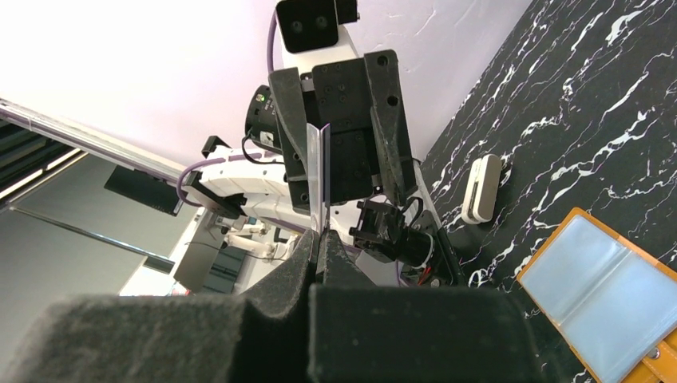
How far does pixel 195,21 lie from the point of view of this shot in inches? No need to be exact. Reply in plain English.
From where the picture was taken, pixel 195,21 is about 27 inches away.

Is pixel 321,82 farther from the camera than pixel 237,186, or is it the other way around? Reply in plain English.
Comparing pixel 321,82 with pixel 237,186, the object at greater depth is pixel 237,186.

I'm trying to figure out how much farther back pixel 444,142 is than pixel 589,224. Any idea in inches? No need to be exact. Reply in plain English.
The range offset of pixel 444,142 beyond pixel 589,224 is 15 inches.

If I'm looking through this camera, how far away is pixel 76,52 in inches? No need to be exact. Reply in plain English.
Pixel 76,52 appears at a camera distance of 28 inches.

distance camera pixel 306,52
Give it in inches. No need to be exact. Reply in plain English.
The camera is separated from pixel 306,52 by 10 inches.

I'd like to know the distance between pixel 321,82 and pixel 76,52. Give it in inches. No need to be exact. Reply in plain English.
Going straight from pixel 321,82 to pixel 76,52 covers 30 inches.

